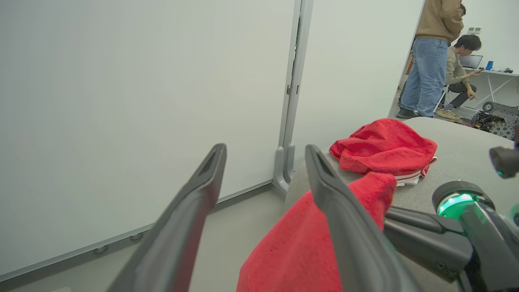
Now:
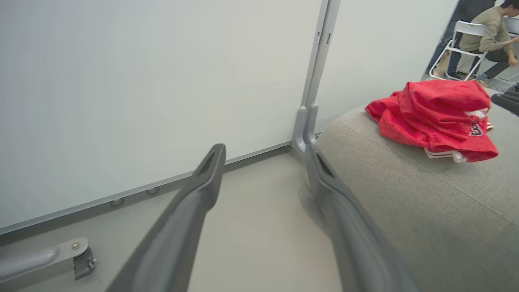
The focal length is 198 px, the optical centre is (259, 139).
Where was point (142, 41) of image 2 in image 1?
[133, 103]
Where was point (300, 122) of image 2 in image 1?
[279, 161]
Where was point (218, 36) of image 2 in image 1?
[199, 94]
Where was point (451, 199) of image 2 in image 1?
hidden
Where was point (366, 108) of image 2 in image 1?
[330, 149]
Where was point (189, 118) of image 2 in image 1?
[174, 164]
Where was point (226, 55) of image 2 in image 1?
[207, 109]
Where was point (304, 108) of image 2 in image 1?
[281, 148]
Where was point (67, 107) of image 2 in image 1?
[62, 161]
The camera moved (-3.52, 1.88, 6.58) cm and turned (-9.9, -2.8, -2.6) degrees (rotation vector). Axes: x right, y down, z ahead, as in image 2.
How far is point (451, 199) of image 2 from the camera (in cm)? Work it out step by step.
Match in image 1: hidden, so can't triangulate
Depth by eye ≈ 31.7 cm
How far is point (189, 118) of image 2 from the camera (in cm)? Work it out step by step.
Match in image 1: (174, 164)
Lens distortion: small
Corrected for the turn = (174, 164) rotated by (9.9, 2.8, 2.6) degrees = (185, 126)
Shift in y = 126 - 118 = 8 px, too small to triangulate
Depth by eye ≈ 53.7 cm
